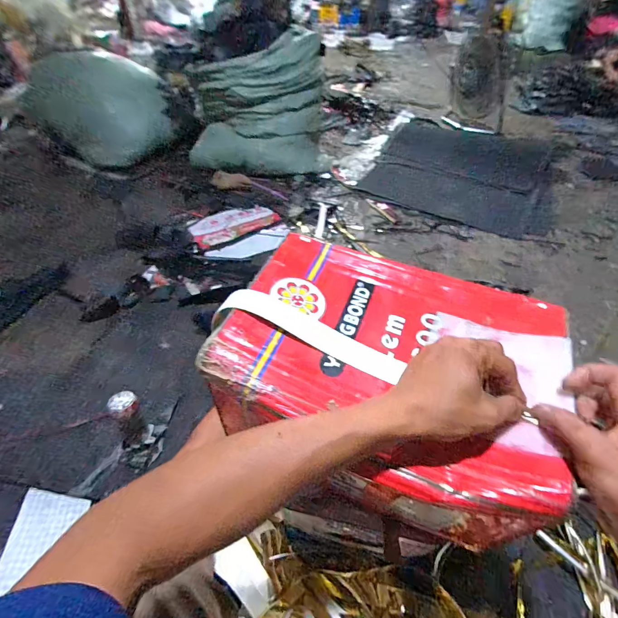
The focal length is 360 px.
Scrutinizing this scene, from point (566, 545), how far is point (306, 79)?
1673 millimetres

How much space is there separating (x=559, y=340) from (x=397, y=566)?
1.635 feet

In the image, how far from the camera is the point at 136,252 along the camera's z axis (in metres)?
1.329

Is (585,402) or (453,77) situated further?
(453,77)

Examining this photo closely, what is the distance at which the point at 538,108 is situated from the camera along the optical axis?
2.170m

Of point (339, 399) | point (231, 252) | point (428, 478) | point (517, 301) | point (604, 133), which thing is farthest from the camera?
point (604, 133)

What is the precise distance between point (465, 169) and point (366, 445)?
1.689 metres

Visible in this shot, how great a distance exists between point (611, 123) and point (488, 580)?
2.430 m

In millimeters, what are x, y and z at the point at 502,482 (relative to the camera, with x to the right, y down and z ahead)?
(164, 147, 301)

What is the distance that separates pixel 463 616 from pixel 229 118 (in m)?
1.762

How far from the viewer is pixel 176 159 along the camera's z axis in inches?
67.07

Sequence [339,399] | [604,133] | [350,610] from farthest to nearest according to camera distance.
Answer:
[604,133], [350,610], [339,399]

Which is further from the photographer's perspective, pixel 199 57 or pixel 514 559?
pixel 199 57

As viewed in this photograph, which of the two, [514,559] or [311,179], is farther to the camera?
[311,179]

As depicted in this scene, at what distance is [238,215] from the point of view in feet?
4.603

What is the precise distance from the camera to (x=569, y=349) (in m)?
0.362

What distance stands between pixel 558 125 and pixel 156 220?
220.4 centimetres

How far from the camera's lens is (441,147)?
1.758 metres

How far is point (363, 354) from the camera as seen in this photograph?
1.273 ft

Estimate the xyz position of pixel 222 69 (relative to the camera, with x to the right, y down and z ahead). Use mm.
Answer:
(-354, -982, 1456)

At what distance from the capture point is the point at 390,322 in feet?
1.355

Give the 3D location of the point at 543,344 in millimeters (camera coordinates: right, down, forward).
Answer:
(246, 37, 373)

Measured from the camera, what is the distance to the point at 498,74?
1.898 meters
